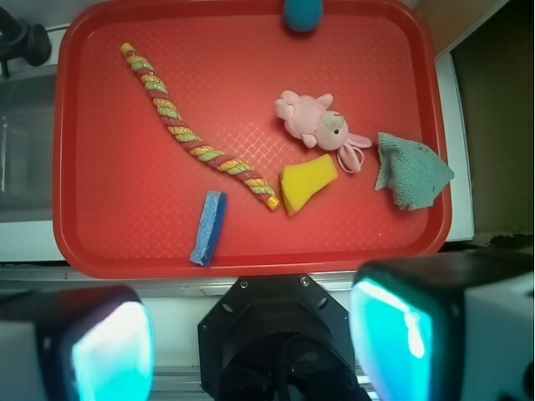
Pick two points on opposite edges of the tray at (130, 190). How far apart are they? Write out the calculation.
Actual size ≈ 40.4 cm
Opposite edges: (54, 140), (443, 137)
Apparent size = √((443 − 54)² + (140 − 137)²) = 389 px
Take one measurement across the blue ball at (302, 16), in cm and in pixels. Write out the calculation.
Actual size ≈ 3.8 cm
Opposite edges: (284, 16), (321, 16)
Apparent size = 321 − 284 = 37 px
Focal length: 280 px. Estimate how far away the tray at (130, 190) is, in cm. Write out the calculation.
Distance from the camera = focal length × actual size / apparent size = 280 × 40.4 / 389 = 29.1 cm
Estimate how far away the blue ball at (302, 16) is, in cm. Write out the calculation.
Distance from the camera = focal length × actual size / apparent size = 280 × 3.8 / 37 = 28.8 cm
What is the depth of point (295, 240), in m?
0.286
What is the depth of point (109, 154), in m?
0.284
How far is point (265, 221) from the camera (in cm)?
28.6
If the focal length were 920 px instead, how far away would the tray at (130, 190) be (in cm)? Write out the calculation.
Distance from the camera = focal length × actual size / apparent size = 920 × 40.4 / 389 = 95.5 cm
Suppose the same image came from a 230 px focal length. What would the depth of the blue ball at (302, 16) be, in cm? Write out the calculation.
Distance from the camera = focal length × actual size / apparent size = 230 × 3.8 / 37 = 23.6 cm
